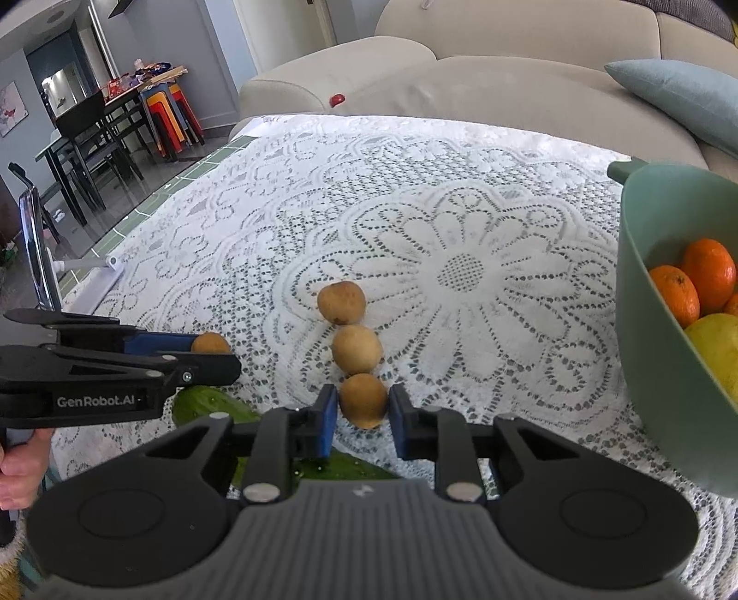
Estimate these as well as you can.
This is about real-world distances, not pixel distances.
distance from point (354,159) to point (205,73)? -> ~232.9 cm
Checking: how far is point (551,183) from my camera right now? -> Maybe 27.1 cm.
How much farther from the camera is point (186,163) than point (258,459)? -> 204.2 cm behind.
Say the depth of point (223,111). -> The camera is 203.1 cm from point (223,111).
Which lies at a shorter distance from the camera: point (175,373) or point (205,73)? -> It looks like point (175,373) is nearer.
What is the depth value of point (354,159)? -> It's 37.3 cm away.
Could you work out the distance between point (258,459) and point (551,183)? -> Approximately 31.9 cm.
